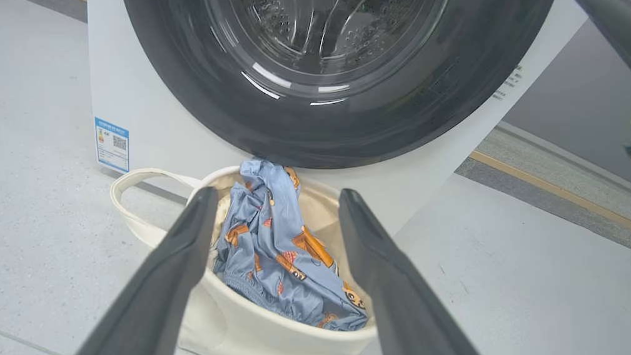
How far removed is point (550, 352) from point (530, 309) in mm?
110

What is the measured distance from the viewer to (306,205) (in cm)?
55.1

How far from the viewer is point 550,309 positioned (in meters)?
0.88

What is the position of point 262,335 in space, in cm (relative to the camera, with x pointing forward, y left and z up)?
(36.9, 6.4, -18.9)

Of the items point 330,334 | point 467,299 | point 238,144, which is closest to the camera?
point 330,334

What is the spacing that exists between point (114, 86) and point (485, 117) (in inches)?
22.80

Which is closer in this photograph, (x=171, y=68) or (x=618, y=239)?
(x=171, y=68)

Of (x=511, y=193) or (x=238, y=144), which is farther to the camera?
(x=511, y=193)

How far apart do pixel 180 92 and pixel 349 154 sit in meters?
0.26

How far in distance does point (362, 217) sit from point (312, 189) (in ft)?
1.49

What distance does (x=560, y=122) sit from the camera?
1400mm

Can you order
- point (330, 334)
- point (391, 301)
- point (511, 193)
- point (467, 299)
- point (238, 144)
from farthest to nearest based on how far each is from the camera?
point (511, 193) > point (467, 299) > point (238, 144) > point (330, 334) > point (391, 301)

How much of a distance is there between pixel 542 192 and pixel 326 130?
1.21m

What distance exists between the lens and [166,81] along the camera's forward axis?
16.51 inches

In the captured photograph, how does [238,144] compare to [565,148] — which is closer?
[238,144]

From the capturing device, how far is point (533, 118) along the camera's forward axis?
1411 mm

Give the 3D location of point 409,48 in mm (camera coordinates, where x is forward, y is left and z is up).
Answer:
(393, -119, 164)

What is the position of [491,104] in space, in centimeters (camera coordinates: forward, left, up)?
(42.5, -23.5, 9.9)

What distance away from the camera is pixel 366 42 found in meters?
0.41

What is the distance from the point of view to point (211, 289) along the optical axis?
13.26 inches

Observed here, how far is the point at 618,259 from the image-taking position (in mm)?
1223

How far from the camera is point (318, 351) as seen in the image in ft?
1.23

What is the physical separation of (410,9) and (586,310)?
1.05 meters
